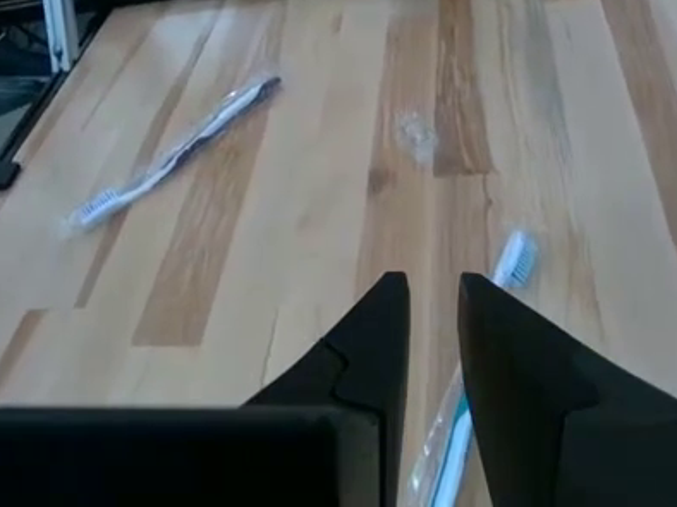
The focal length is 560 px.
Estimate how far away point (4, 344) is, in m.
0.347
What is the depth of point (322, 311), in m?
0.316
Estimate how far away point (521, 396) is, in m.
0.069
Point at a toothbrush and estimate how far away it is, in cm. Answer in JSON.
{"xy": [110, 200], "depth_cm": 40.3}
